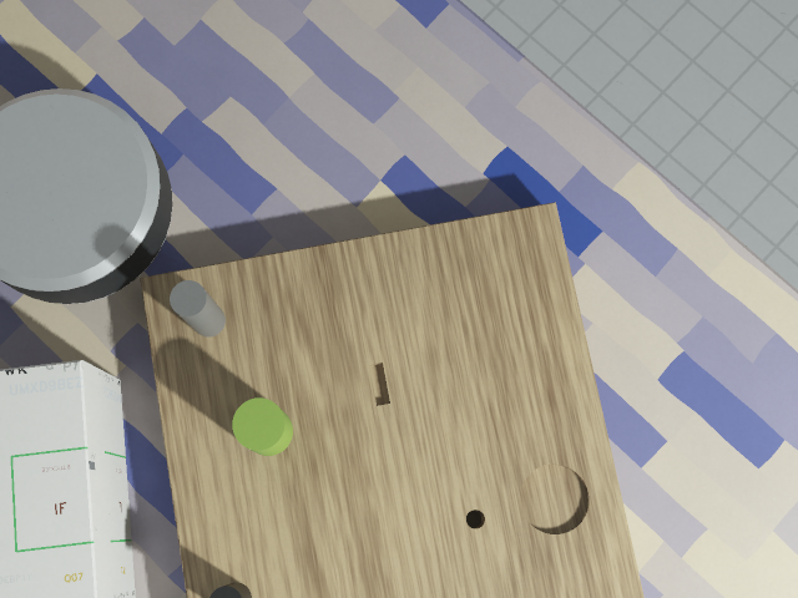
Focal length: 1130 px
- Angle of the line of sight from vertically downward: 11 deg
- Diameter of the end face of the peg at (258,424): 0.8 inches
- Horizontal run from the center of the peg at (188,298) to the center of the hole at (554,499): 6.1 inches
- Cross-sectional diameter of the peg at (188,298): 0.5 inches
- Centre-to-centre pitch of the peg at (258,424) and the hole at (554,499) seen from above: 4.6 inches
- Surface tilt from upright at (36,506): 90 deg
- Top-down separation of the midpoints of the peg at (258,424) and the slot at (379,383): 1.9 inches
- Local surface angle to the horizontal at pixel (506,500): 0 deg
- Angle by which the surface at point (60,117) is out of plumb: 90 deg
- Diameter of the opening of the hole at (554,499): 1.1 inches
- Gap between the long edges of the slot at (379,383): 0.2 inches
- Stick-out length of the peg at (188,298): 1.8 inches
